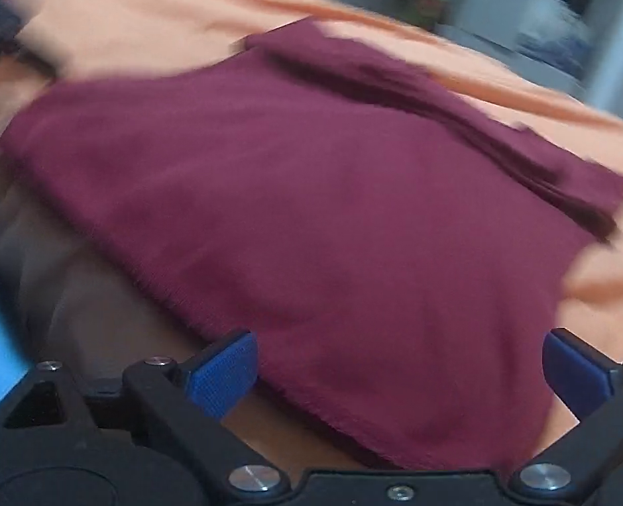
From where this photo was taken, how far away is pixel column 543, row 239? 35.1 cm.
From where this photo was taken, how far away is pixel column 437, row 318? 25.2 cm.
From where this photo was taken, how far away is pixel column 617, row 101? 249.1 cm.
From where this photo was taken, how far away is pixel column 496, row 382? 22.9 cm.
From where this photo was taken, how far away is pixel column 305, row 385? 23.3 cm.
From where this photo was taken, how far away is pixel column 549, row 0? 255.8 cm.
